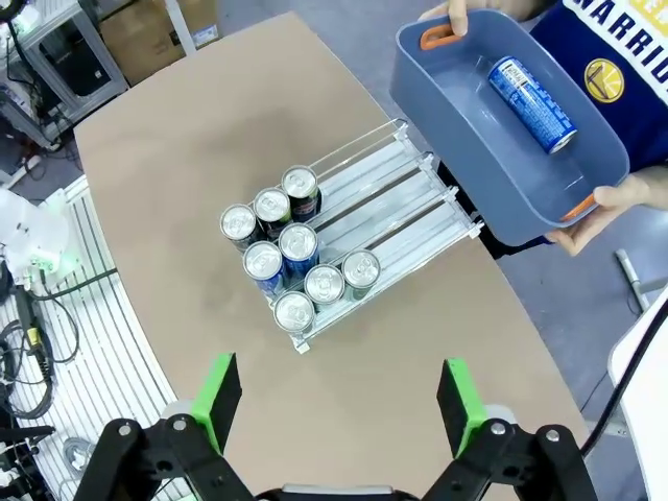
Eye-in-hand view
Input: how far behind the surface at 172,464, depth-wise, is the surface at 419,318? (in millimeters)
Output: 521 mm
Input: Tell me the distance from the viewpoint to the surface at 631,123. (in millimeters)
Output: 376 mm
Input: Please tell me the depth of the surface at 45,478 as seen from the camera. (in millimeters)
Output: 614 mm
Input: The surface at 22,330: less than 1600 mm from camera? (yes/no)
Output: yes
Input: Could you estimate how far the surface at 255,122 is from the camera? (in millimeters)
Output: 694 mm
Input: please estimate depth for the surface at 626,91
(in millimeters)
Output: 355 mm
